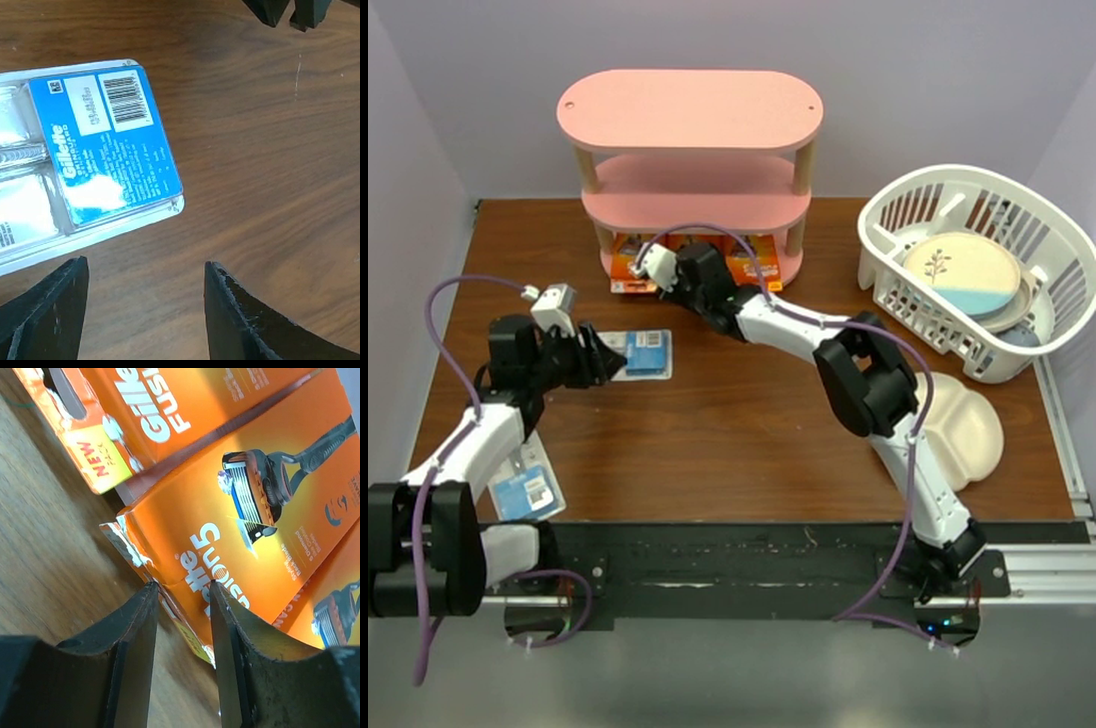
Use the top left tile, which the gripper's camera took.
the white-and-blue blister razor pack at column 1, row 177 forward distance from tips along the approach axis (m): 0.07
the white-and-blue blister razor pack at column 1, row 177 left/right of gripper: left
